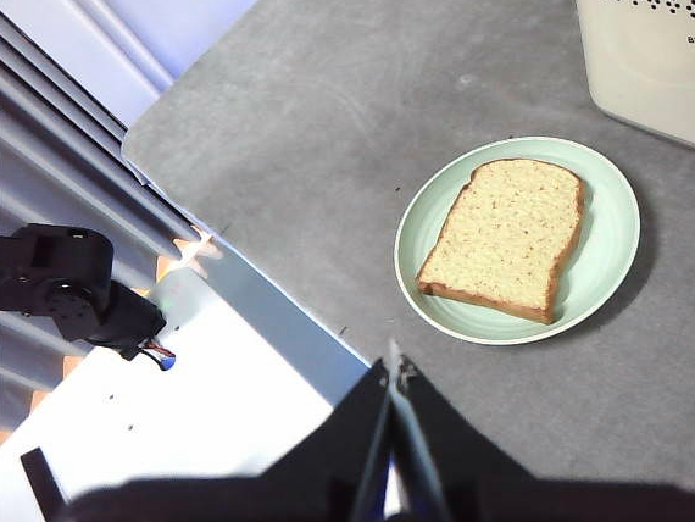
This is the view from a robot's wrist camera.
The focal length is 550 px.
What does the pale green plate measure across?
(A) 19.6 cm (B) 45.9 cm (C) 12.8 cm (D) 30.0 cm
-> (A)
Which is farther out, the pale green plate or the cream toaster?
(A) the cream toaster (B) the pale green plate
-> (B)
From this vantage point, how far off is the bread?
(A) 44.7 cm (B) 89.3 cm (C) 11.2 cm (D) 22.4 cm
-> (A)
